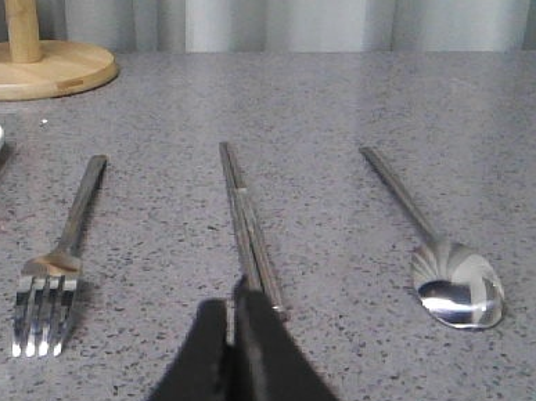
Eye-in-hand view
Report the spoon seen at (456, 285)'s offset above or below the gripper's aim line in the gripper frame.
3.3 inches down.

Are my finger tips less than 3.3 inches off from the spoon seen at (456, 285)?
No.

